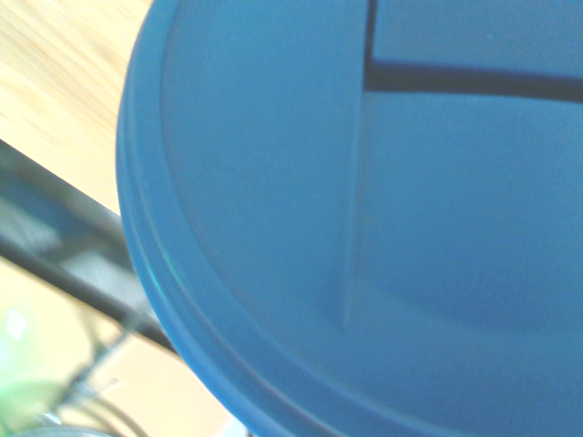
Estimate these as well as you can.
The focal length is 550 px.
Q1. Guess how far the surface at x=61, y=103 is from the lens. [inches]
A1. approximately 16.3 inches

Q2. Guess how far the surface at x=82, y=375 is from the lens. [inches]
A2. approximately 22.1 inches

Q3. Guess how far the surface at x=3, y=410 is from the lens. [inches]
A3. approximately 21.7 inches

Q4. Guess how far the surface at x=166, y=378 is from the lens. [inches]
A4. approximately 22.8 inches

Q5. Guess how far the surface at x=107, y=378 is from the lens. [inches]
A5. approximately 22.5 inches

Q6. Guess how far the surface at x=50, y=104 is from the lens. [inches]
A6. approximately 16.3 inches

